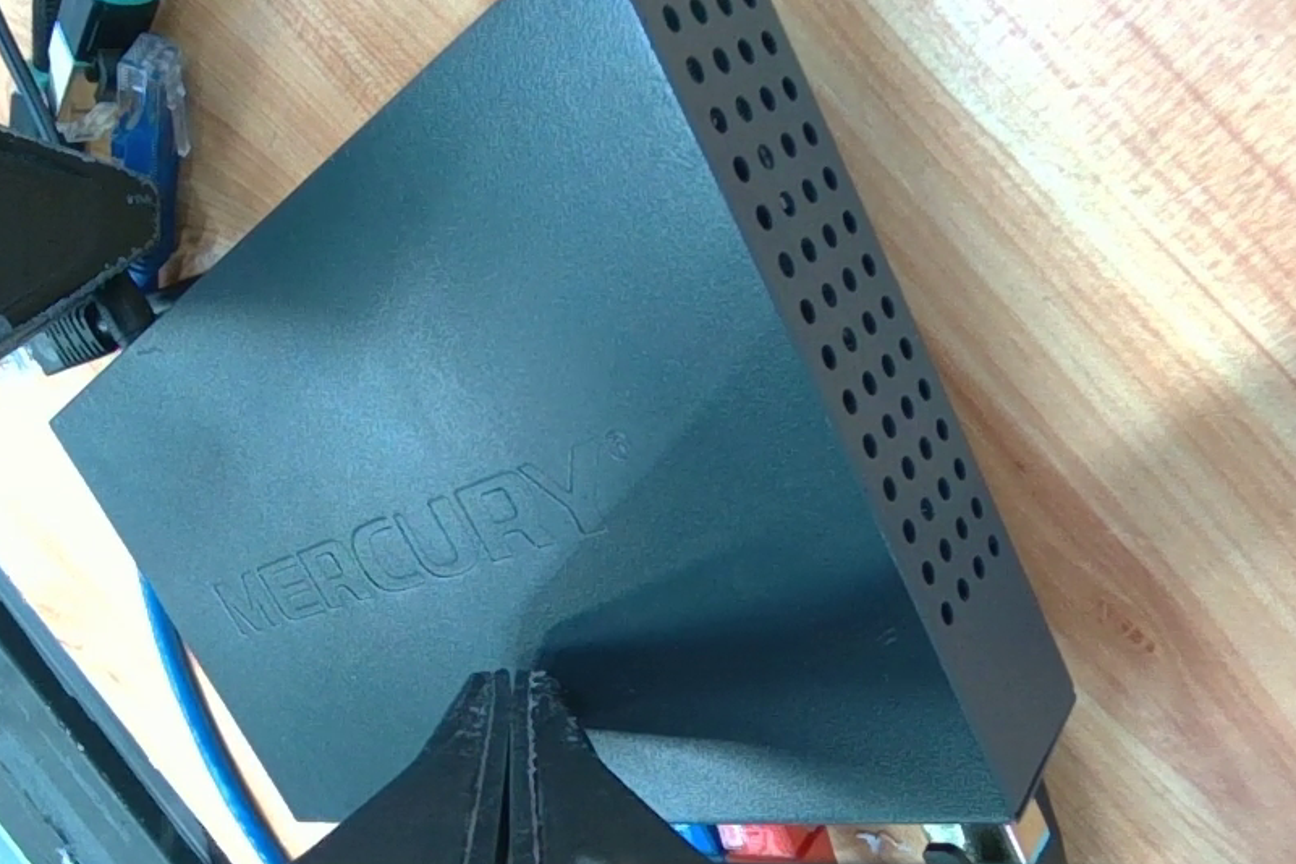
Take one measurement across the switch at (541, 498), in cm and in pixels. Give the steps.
Physical size ≈ 9.6 cm
Opposite edges: (369, 120), (689, 823)
Apparent size = sqrt((689 - 369)^2 + (823 - 120)^2) = 772 px
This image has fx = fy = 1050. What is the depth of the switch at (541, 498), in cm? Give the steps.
Depth = focal length * physical size / apparent size = 1050 * 9.6 / 772 = 13.1 cm
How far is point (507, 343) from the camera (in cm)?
12.1
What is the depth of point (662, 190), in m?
0.098
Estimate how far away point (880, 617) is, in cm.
10.4
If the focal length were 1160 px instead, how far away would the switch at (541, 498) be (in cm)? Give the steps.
Depth = focal length * physical size / apparent size = 1160 * 9.6 / 772 = 14.4 cm
